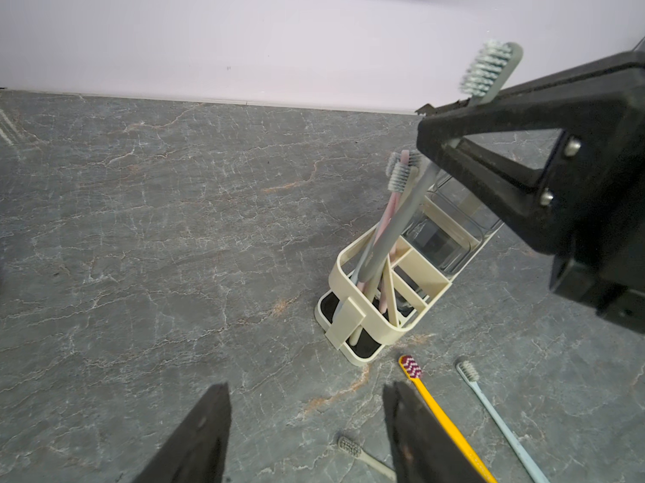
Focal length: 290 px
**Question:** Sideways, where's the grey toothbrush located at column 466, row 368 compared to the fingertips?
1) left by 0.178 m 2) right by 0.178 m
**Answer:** 2

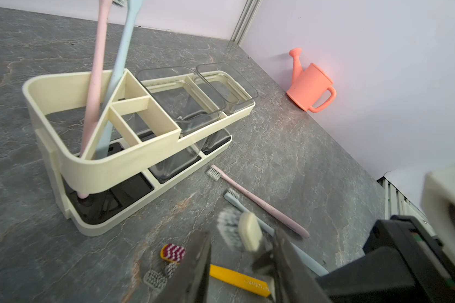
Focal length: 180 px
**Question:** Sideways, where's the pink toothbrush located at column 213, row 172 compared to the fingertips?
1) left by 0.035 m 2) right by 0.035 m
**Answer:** 1

